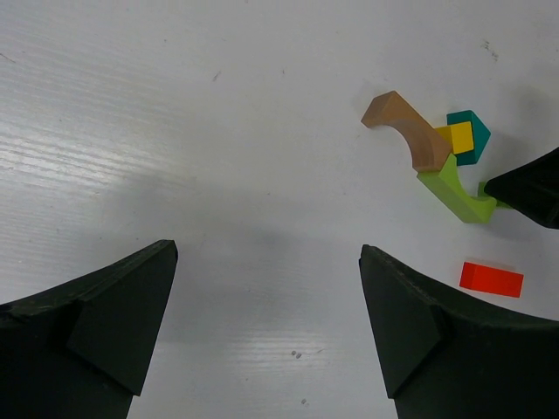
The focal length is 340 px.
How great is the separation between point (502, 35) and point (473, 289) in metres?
0.253

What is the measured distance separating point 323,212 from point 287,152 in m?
0.054

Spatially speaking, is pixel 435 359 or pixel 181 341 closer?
pixel 435 359

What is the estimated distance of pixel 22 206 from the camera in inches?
7.48

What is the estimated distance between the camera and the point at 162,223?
8.67 inches

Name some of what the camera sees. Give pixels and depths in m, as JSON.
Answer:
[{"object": "green arch", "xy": [457, 193], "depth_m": 0.291}, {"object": "teal peaked block", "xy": [479, 133], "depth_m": 0.297}, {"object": "tan arch", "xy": [404, 129], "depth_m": 0.284}]

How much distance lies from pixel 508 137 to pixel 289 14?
0.848 ft

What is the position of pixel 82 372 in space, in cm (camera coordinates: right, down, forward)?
(-4.8, 3.9, 8.2)

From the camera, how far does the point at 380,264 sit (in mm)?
118

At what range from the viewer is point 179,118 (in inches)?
8.69

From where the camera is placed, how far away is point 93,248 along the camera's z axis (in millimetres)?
205

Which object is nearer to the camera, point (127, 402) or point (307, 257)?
point (127, 402)

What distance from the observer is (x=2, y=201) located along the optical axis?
0.186 metres

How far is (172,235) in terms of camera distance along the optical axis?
223 mm

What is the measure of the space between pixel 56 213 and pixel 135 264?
11.9 centimetres

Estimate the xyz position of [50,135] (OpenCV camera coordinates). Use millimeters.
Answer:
(-131, -44, 193)

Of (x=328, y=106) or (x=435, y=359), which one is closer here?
(x=435, y=359)

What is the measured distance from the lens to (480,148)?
0.299 meters
